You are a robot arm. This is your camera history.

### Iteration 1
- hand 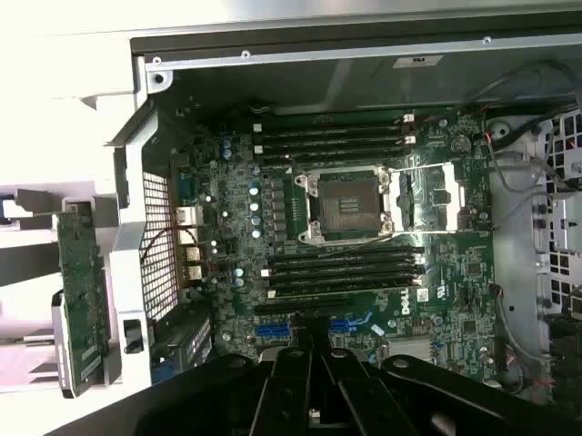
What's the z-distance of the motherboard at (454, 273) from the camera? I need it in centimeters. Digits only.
35.5
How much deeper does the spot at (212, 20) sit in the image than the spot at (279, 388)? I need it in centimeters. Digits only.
11.0
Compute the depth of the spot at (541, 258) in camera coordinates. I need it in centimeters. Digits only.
36.9
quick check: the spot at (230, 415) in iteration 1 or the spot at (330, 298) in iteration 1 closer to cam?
spot at (230, 415) in iteration 1

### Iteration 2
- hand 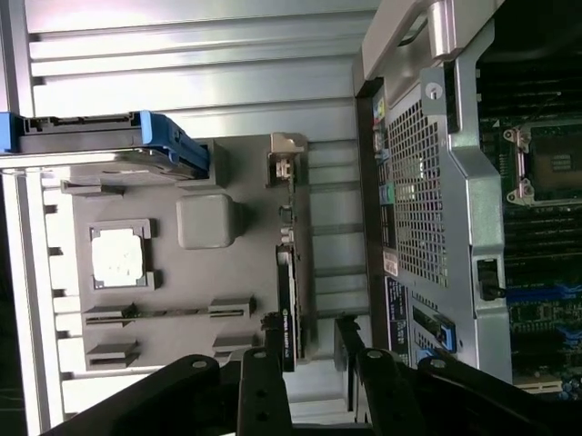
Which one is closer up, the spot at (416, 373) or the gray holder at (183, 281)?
spot at (416, 373)
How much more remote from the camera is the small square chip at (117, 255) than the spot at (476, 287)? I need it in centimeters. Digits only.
14.1
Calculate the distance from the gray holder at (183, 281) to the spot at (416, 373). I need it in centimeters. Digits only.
26.4
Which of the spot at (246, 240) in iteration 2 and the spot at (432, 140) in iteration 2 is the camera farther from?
spot at (246, 240) in iteration 2
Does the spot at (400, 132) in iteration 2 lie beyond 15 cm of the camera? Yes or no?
Yes

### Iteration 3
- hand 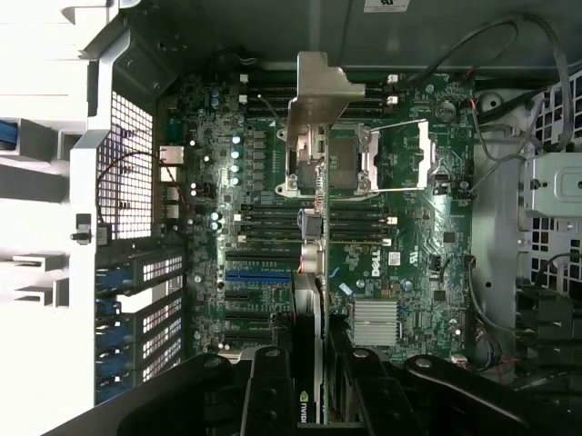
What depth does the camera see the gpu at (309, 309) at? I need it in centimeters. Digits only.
14.6
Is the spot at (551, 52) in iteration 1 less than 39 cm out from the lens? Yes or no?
Yes

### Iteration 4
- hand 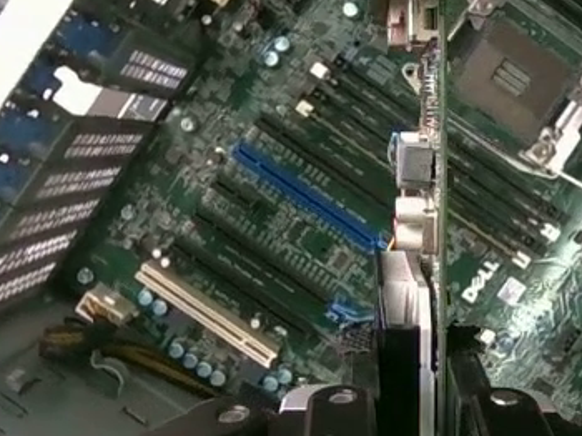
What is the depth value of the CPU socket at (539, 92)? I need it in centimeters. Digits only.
33.6
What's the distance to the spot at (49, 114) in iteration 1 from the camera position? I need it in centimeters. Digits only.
36.3
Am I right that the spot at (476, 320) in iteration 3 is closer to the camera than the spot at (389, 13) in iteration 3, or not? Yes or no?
No

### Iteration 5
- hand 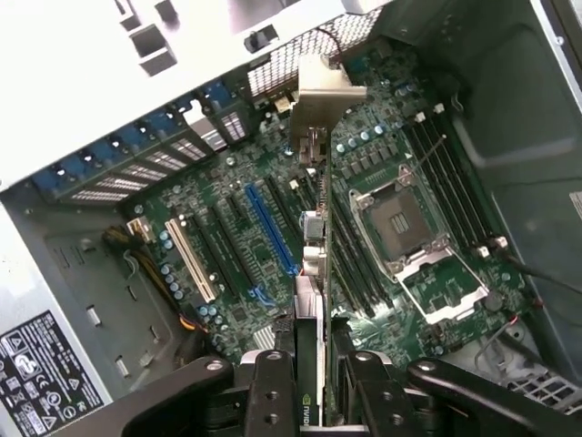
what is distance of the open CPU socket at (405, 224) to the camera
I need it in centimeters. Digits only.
35.5
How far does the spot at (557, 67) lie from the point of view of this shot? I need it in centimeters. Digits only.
20.9

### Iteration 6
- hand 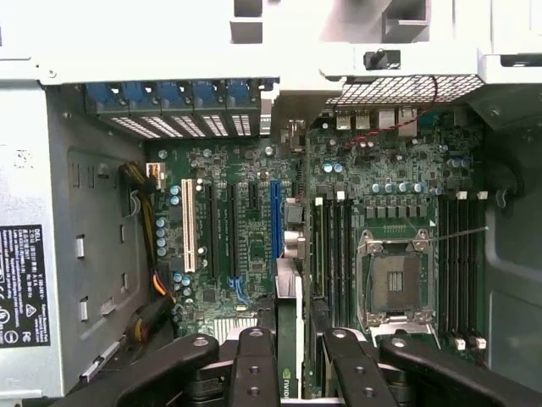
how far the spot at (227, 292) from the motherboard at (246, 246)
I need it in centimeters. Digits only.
4.8
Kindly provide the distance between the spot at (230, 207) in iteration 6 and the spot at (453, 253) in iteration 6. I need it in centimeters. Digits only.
22.1
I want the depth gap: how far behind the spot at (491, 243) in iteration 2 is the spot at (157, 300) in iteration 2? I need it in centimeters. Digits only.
15.9
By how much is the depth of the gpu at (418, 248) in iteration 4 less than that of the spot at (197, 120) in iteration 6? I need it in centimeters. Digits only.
8.5
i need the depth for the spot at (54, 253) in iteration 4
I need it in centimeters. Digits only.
34.9
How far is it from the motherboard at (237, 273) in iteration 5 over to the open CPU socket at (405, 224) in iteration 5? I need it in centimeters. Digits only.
17.2
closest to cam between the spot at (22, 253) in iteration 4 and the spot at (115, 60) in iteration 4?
spot at (115, 60) in iteration 4
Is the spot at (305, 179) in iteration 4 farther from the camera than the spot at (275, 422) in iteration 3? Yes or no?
Yes
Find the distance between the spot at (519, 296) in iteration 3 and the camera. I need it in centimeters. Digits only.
30.6
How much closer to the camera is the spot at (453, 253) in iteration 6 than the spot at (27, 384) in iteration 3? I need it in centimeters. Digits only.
6.9
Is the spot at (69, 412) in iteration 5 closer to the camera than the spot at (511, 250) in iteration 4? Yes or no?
Yes
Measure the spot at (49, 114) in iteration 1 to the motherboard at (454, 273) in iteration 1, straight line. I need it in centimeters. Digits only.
44.2
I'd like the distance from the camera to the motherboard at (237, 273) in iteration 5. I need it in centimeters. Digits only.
35.1
